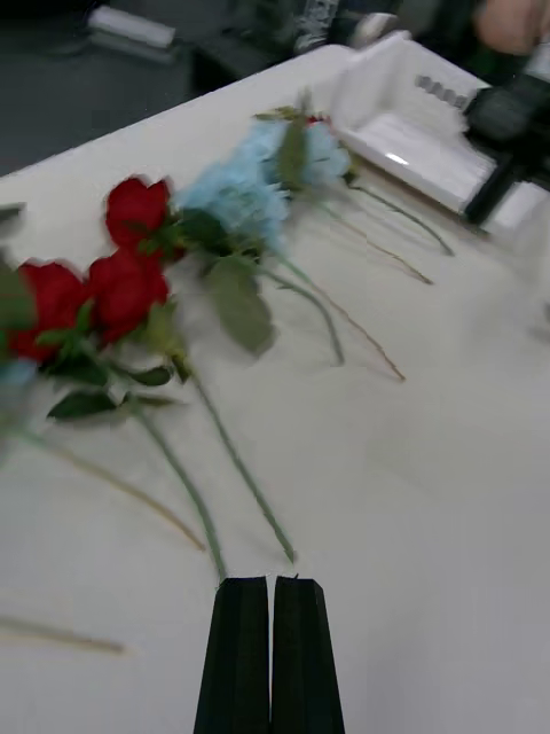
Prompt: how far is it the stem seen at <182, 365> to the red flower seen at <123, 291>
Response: Roughly 8.1cm

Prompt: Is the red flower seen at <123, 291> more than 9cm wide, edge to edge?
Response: Nope

